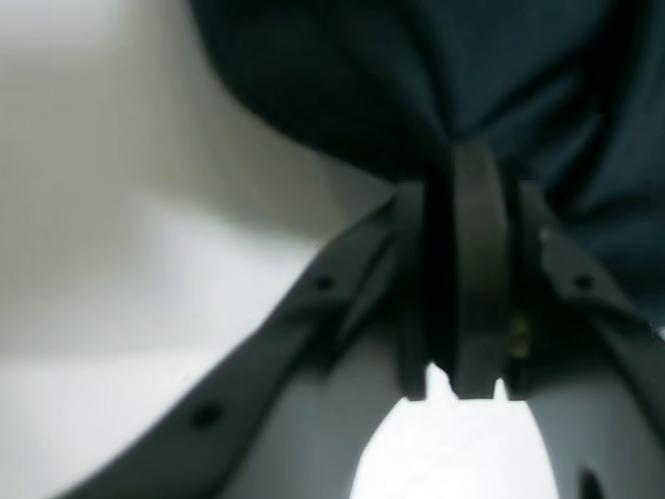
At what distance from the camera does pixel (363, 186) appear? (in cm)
16.4 centimetres
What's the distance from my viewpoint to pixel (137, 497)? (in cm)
5.9 centimetres
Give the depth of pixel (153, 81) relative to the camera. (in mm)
149 millimetres
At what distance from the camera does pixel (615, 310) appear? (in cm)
7.4 centimetres
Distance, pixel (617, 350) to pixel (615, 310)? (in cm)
0.9 centimetres
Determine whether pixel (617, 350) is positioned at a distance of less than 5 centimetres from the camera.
No
